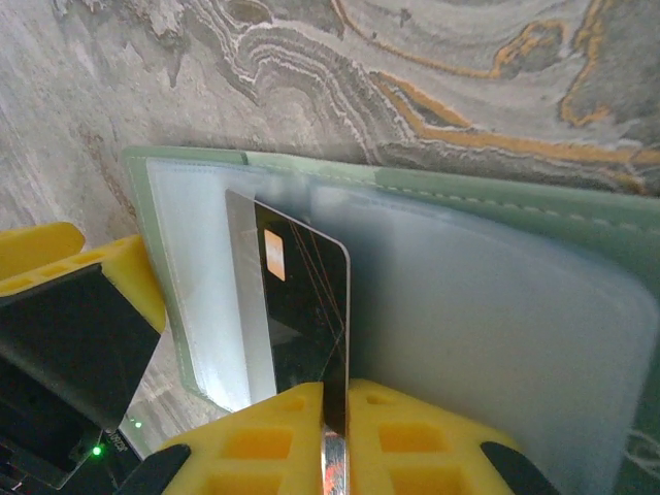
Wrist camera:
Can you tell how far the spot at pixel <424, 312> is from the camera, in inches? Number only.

3.3

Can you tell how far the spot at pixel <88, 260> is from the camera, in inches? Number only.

5.6

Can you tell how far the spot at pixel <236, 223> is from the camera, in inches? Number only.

4.8

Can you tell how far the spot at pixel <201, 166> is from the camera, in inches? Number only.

4.9

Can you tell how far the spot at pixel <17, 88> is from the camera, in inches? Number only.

9.2

